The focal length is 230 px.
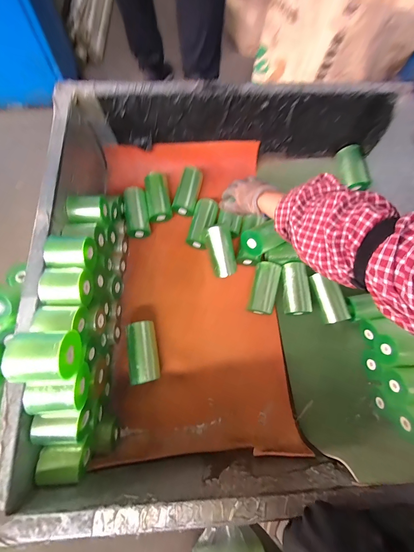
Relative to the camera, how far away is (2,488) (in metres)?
0.306

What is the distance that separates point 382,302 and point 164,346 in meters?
0.421

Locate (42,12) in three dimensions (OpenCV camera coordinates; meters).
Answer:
(-0.594, -0.949, 0.839)

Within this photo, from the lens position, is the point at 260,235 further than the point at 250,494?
Yes

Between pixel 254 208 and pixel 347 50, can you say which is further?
pixel 347 50

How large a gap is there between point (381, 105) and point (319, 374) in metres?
0.650

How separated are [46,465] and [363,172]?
36.47 inches

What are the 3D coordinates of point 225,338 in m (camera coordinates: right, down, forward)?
(0.045, 0.148, 0.554)

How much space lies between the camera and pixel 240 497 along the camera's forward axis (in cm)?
31.2

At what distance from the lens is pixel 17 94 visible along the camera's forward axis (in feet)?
2.953

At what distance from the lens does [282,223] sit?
0.351 metres

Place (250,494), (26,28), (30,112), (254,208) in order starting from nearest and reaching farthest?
1. (250,494)
2. (254,208)
3. (26,28)
4. (30,112)

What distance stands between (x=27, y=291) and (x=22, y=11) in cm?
92.8

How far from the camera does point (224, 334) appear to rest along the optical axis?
55.5 cm

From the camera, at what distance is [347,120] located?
1.931 feet

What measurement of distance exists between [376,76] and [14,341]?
942mm

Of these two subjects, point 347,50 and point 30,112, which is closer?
point 347,50

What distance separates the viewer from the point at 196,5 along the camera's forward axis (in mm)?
661

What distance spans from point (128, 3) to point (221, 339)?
1154 mm

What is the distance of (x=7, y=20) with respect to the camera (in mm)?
708

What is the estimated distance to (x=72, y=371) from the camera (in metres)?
0.328

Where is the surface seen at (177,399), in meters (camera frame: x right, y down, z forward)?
(-0.067, 0.279, 0.523)

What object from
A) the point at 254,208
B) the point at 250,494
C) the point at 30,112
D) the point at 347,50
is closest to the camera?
the point at 250,494
